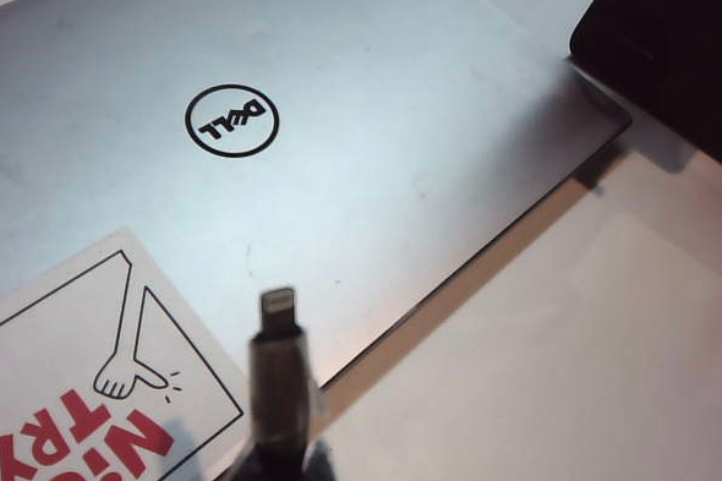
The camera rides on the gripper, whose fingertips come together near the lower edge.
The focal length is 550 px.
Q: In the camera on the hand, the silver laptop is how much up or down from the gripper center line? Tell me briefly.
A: Go 0.2 in up.
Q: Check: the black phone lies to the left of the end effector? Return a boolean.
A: False
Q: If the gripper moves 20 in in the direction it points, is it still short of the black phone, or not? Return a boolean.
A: False
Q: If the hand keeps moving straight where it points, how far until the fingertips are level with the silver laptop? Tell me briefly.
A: 7.1 in ahead.
